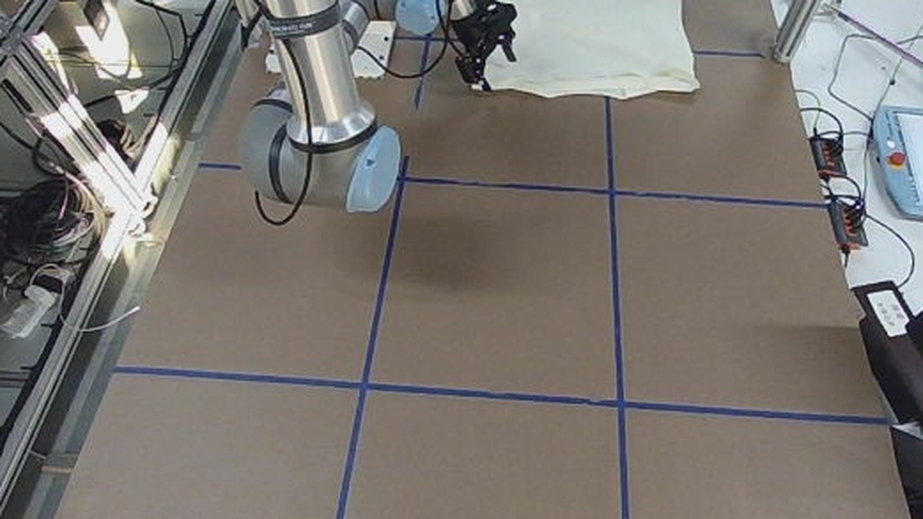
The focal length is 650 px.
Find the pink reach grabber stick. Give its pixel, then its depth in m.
(833, 7), 1.685 m
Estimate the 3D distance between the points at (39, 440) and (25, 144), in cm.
97.9
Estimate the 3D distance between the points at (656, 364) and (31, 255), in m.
1.870
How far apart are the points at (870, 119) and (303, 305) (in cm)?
127.1
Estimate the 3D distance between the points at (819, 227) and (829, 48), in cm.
65.1
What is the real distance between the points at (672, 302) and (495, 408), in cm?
35.0
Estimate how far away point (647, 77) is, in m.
1.388
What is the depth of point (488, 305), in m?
1.098
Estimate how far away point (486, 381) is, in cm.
102.4
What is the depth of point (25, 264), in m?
1.922
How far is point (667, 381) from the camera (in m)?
1.027
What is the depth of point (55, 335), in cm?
182.5
